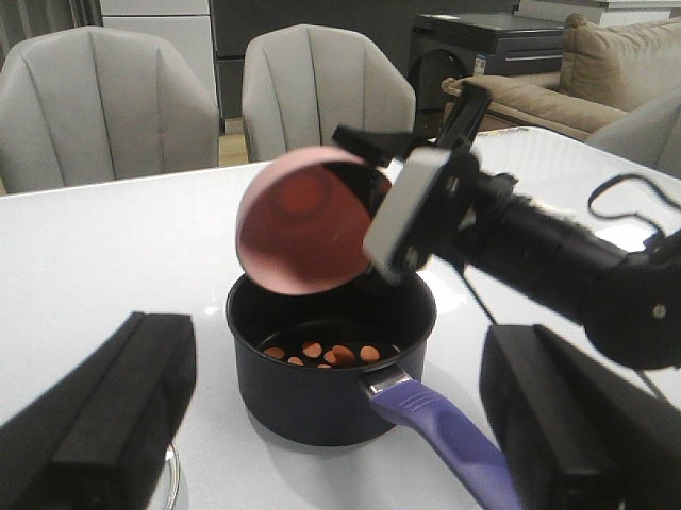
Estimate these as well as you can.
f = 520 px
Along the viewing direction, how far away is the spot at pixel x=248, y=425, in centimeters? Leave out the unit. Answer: 41.9
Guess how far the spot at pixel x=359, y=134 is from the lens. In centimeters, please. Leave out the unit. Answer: 37.8
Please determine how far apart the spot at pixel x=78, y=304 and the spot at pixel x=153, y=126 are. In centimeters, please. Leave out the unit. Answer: 79.4
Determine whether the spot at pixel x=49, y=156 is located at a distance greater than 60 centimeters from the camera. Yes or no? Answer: Yes.
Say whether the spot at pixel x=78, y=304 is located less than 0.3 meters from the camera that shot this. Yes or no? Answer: No.
